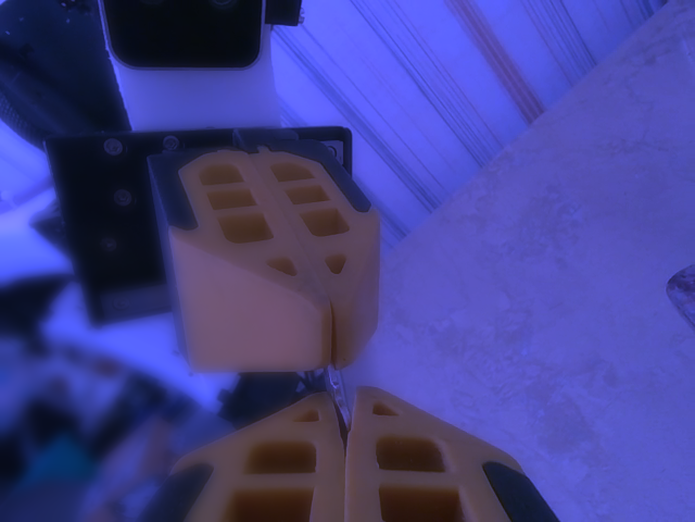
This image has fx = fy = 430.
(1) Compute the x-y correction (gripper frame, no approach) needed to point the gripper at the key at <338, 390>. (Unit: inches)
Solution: 0.1 left / 0.3 up
